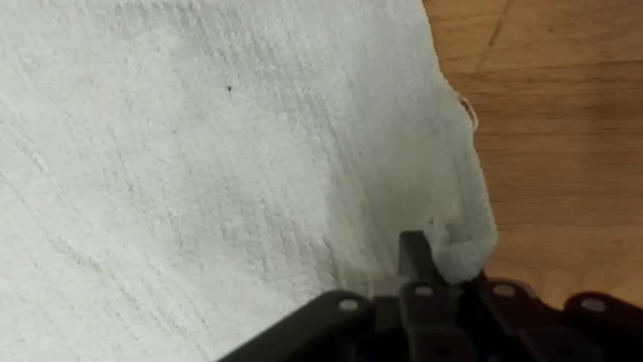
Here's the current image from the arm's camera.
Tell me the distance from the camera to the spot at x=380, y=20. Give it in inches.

8.6 inches

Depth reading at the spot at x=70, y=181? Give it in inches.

9.5 inches

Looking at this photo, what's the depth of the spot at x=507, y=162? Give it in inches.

9.1 inches

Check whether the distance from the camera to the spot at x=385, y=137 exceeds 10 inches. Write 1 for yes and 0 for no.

0

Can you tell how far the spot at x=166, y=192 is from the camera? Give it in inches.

9.4 inches

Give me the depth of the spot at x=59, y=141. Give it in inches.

9.3 inches

